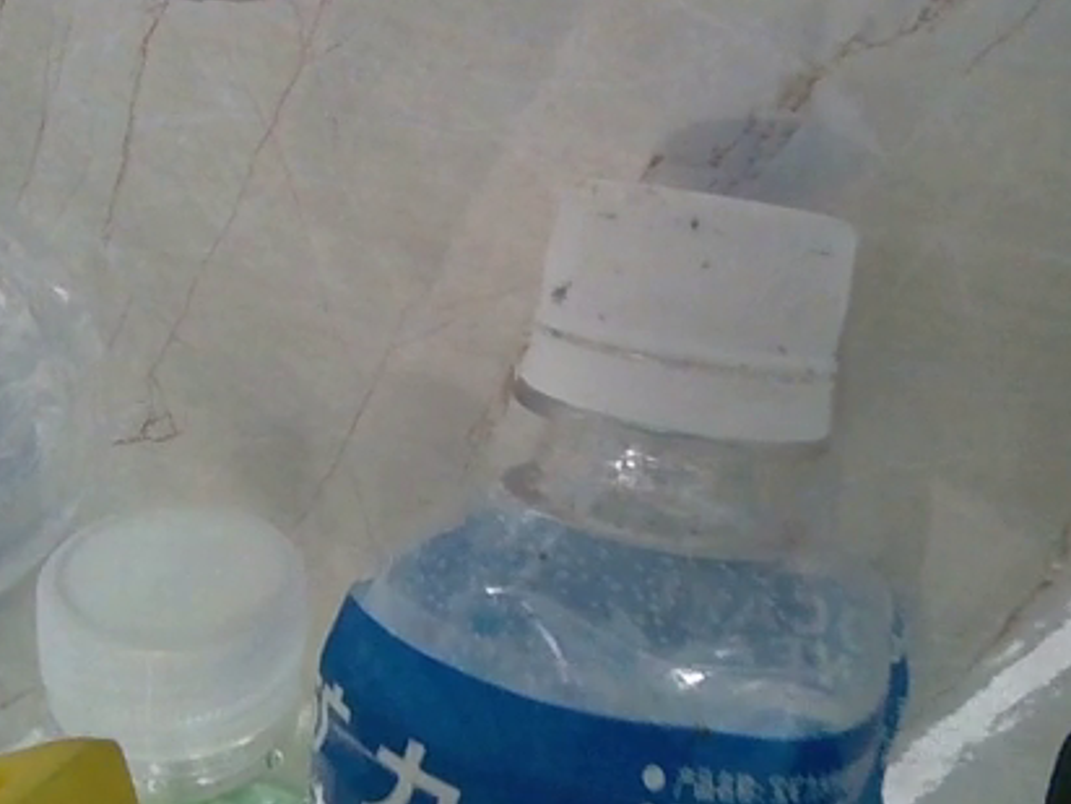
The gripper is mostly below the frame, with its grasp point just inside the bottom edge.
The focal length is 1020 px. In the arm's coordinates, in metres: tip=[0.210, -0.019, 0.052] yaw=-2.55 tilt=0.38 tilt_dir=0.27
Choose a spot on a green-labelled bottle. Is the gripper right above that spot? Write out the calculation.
Green-labelled bottle: at (175, 617)
Spot straight below the gripper: (591, 786)
Error right in the image ≈ -0.056 m
Error up in the image ≈ 0.001 m
Image right, in the arm's axes = (cos(yaw), sin(yaw)) = (cos(-2.55), sin(-2.55)) = (-0.830, -0.558)
Image up, in the arm's axes = (-sin(yaw), cos(yaw)) = (0.558, -0.830)
Move = error right * image right + error up * image up = -0.056 * (-0.830, -0.558) + 0.001 * (0.558, -0.830) = (0.047, 0.030) m
Target = tip + move = (0.210, -0.019) + (0.047, 0.030) = (0.257, 0.011) m
Distance to move = sqrt(0.047^2 + 0.030^2) = 0.056 m
Lined up (within 0.02 m)? 0.056 >= 0.02, so no
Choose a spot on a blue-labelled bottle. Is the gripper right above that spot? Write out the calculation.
Blue-labelled bottle: at (614, 802)
Spot straight below the gripper: (591, 786)
Error right in the image ≈ 0.006 m
Error up in the image ≈ 0.008 m
Image right, in the arm's axes = (cos(yaw), sin(yaw)) = (cos(-2.55), sin(-2.55)) = (-0.830, -0.558)
Image up, in the arm's axes = (-sin(yaw), cos(yaw)) = (0.558, -0.830)
Move = error right * image right + error up * image up = 0.006 * (-0.830, -0.558) + 0.008 * (0.558, -0.830) = (-0.001, -0.010) m
Target = tip + move = (0.210, -0.019) + (-0.001, -0.010) = (0.209, -0.029) m
Distance to move = sqrt((-0.001)^2 + (-0.010)^2) = 0.010 m
Lined up (within 0.02 m)? 0.010 < 0.02, so yes
